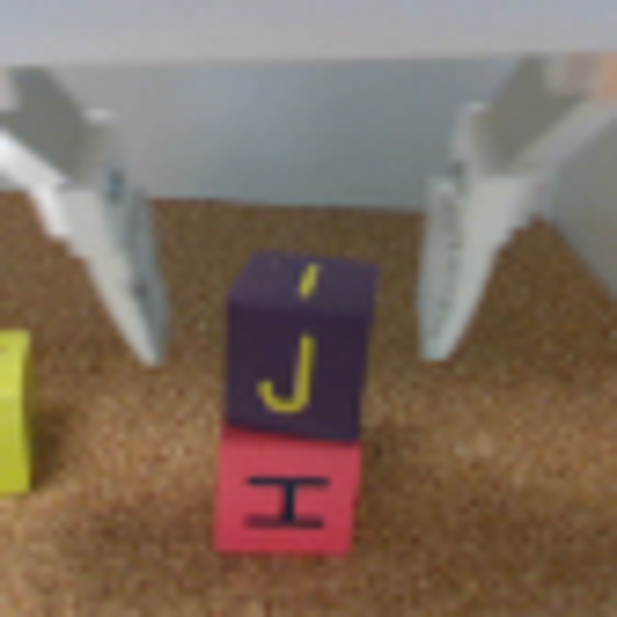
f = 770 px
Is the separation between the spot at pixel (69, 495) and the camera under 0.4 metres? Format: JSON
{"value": true}
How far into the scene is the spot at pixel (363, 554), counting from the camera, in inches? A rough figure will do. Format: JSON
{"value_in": 8}
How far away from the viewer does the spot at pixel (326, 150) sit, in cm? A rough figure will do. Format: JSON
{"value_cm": 45}
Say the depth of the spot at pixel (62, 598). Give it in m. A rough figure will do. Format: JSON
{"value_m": 0.19}
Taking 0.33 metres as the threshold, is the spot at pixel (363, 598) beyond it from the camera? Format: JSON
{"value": false}
